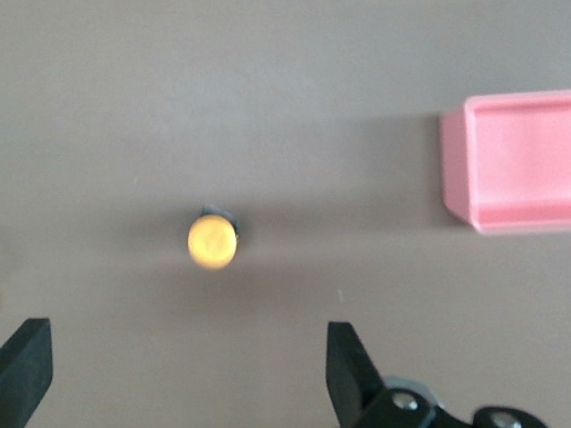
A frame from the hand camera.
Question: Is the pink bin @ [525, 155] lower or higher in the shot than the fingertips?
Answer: Higher.

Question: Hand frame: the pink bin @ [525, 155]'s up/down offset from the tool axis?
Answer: 3 centimeters up.

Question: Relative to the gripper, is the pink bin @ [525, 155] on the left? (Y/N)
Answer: N.

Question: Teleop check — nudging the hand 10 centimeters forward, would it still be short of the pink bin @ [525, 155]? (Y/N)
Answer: Y.

